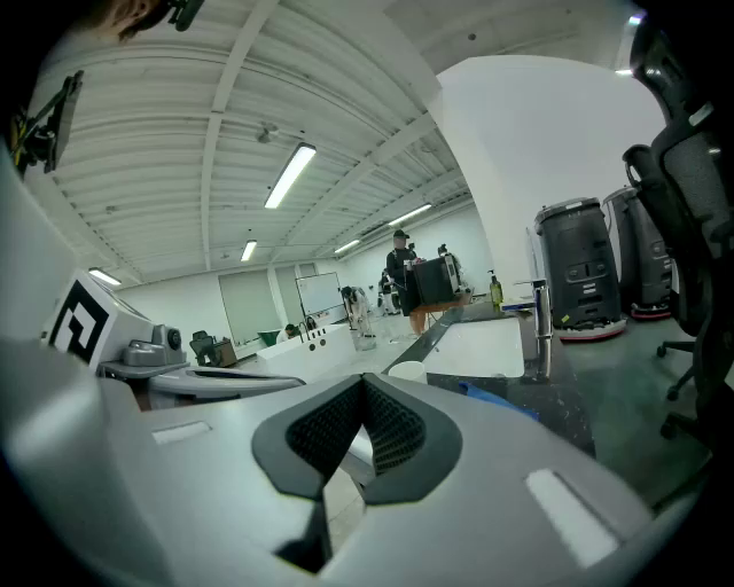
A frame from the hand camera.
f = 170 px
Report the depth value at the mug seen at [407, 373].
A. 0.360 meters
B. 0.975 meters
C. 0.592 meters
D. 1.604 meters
A
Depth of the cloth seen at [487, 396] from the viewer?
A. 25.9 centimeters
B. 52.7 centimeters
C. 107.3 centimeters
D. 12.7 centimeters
A
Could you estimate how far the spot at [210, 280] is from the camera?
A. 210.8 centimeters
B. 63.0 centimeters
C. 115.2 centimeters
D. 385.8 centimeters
D
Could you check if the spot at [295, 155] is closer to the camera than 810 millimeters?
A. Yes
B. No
B
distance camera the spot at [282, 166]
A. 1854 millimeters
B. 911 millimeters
A
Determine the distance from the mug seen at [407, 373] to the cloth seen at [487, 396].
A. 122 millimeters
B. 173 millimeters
B
